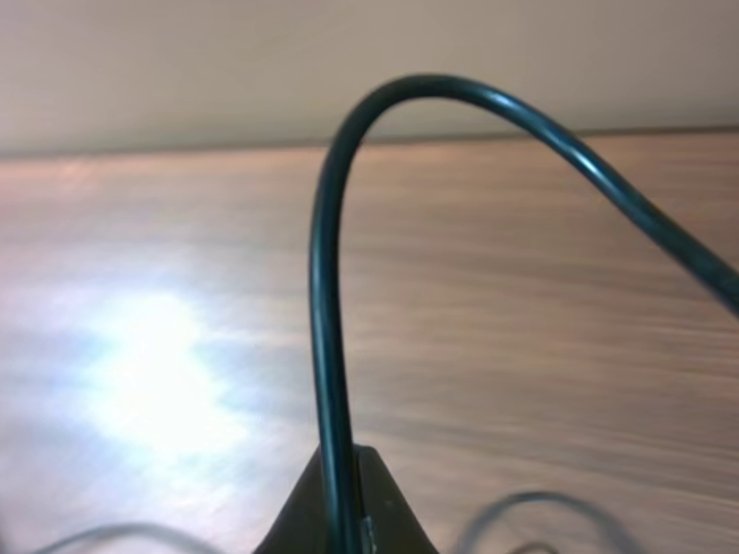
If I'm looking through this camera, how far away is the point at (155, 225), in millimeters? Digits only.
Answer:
463
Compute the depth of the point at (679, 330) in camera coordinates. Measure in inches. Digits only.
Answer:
13
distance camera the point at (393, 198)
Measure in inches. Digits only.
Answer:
16
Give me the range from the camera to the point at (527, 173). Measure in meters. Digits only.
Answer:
0.40
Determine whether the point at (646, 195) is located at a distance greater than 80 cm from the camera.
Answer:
no
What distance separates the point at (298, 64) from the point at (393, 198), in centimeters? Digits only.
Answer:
12
